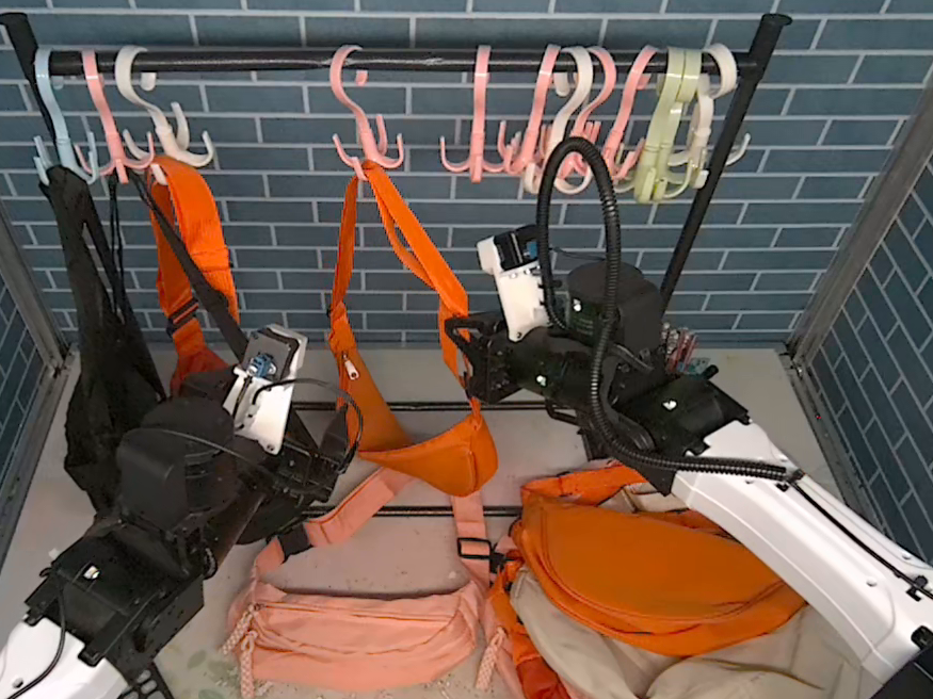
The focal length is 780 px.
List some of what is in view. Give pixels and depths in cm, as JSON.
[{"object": "white hook", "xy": [165, 142], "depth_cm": 72.6}, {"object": "white hook right end", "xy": [719, 68], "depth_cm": 65.6}]
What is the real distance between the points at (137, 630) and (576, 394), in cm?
37.3
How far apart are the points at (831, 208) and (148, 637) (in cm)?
105.0
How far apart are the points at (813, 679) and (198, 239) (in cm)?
69.6
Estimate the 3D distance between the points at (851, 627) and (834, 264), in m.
0.83
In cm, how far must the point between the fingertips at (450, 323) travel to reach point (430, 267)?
6.2
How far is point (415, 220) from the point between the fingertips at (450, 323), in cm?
10.4
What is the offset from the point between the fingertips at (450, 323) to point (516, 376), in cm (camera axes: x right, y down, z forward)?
5.2, 5.6, -8.2
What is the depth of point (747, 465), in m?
0.53
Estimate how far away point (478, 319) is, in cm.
71.0
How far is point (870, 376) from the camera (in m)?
1.11
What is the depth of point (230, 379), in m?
0.66
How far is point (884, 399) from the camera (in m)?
1.08
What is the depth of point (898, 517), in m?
1.05
